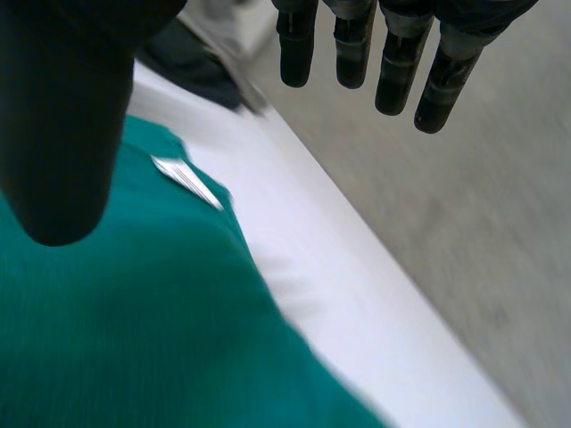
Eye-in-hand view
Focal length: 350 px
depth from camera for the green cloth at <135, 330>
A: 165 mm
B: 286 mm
A
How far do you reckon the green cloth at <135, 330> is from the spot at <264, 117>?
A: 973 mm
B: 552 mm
B
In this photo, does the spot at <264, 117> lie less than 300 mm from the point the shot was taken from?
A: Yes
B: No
B
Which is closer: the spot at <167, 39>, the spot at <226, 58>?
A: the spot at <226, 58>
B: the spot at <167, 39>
B
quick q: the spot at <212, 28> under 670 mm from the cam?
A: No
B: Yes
B
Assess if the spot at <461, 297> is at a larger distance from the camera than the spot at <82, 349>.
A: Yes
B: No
A
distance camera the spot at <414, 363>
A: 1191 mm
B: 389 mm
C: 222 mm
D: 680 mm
B
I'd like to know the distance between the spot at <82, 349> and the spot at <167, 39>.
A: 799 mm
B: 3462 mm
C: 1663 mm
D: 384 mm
D
